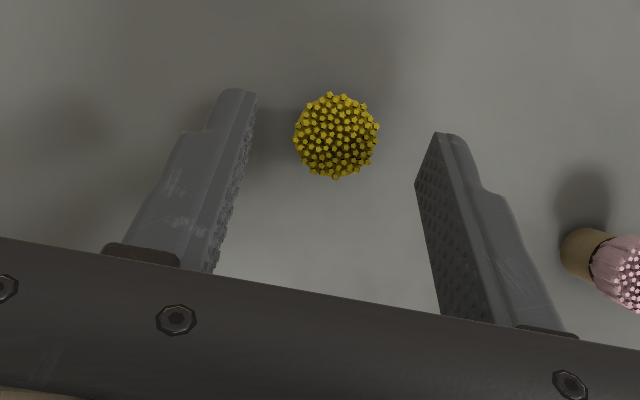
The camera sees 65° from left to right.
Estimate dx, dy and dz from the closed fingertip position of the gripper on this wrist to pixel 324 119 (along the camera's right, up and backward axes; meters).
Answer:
(-0.005, 0.008, -0.009)

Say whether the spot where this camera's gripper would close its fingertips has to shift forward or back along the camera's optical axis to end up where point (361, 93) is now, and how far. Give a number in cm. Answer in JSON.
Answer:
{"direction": "forward", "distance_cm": 5.2}

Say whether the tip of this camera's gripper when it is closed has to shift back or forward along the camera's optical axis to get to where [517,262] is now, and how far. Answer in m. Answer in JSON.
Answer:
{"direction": "back", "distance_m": 0.048}

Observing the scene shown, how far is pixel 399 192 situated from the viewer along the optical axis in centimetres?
20.9

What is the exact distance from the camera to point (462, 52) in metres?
0.204

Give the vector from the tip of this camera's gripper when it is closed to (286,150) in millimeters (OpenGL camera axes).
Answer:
(-20, 2, -52)

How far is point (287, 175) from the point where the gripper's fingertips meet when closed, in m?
0.058

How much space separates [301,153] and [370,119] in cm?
2.5

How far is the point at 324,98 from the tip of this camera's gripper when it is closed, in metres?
0.018

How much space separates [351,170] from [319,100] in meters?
0.025

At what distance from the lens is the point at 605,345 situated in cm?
7.2

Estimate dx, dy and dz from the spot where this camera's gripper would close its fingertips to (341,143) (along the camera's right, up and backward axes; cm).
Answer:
(0.1, 0.0, -0.9)

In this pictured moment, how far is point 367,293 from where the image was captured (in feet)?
0.701

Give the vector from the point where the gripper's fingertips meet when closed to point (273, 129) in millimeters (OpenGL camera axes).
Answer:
(-25, 11, -51)

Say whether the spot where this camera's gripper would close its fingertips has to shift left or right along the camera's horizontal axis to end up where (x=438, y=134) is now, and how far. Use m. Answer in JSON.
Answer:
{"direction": "right", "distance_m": 0.029}

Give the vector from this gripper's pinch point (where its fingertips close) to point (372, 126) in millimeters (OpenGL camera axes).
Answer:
(11, 6, -12)

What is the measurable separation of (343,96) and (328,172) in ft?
0.082

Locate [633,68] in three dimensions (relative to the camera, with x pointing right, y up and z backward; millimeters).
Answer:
(132, 56, -210)

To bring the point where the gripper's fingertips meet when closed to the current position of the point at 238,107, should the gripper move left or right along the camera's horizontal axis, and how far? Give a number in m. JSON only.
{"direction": "left", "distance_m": 0.028}

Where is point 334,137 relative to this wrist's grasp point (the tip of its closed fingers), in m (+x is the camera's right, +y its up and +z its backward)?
(-0.001, 0.002, -0.012)
